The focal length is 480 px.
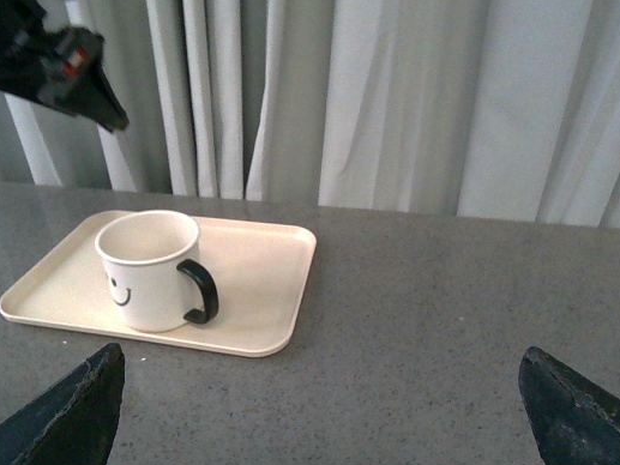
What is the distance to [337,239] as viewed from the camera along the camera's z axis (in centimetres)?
61.2

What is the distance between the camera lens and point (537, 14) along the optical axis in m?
0.506

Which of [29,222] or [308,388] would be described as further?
[29,222]

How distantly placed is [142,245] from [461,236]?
39.2 centimetres

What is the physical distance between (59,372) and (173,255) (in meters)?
0.146

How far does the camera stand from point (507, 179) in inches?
24.11

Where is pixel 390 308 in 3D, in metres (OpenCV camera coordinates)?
(0.081, 0.078, 0.489)

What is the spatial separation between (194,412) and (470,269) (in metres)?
0.349

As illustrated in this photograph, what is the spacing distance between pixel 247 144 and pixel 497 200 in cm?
33.9

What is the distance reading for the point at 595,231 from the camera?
0.641 meters

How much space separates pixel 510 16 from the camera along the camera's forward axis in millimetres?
517

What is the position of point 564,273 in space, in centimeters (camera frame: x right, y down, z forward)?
(28.7, 4.7, 55.1)

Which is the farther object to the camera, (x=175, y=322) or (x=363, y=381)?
(x=175, y=322)

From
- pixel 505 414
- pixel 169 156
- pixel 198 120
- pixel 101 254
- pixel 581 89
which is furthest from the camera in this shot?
pixel 169 156

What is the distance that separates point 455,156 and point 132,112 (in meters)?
0.445

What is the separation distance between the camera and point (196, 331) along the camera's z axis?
0.450 m

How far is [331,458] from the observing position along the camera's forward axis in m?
0.337

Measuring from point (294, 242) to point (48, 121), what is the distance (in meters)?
0.413

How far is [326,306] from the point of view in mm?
491

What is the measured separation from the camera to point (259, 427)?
0.359m

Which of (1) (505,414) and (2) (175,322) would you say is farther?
(2) (175,322)

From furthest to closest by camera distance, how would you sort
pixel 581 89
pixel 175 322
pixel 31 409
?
pixel 581 89, pixel 175 322, pixel 31 409

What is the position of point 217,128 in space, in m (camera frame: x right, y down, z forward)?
(-0.125, -0.140, 0.645)
